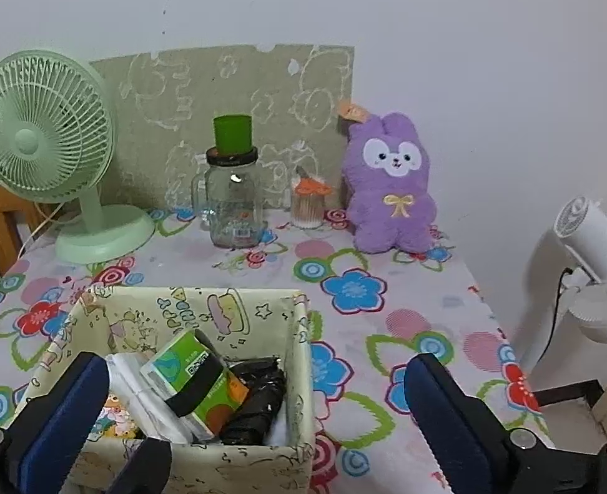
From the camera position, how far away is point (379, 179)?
0.55 m

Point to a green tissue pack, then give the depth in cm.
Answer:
(196, 375), 26.0 cm

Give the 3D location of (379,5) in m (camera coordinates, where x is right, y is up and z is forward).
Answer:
(0.131, 0.378, 0.516)

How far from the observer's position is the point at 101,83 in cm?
38.4

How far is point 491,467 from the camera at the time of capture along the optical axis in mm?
66

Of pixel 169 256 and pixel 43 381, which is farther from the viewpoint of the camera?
pixel 169 256

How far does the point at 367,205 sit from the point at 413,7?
33.8 cm

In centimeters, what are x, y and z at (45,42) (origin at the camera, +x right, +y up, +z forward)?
(-44.4, 37.1, 49.8)

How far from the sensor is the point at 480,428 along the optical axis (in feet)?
0.25

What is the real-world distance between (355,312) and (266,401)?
0.666ft

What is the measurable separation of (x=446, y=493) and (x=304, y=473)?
0.14 meters

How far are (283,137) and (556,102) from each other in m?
0.54

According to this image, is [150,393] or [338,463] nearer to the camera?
[150,393]

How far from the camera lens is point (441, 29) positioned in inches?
20.98

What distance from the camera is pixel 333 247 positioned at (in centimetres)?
57.1

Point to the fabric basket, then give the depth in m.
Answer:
(296,472), 0.201 m

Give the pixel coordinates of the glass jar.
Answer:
(235,203)

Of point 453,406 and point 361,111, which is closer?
point 453,406

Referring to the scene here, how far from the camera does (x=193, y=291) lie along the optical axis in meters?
0.31

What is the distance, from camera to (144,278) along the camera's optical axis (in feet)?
1.61
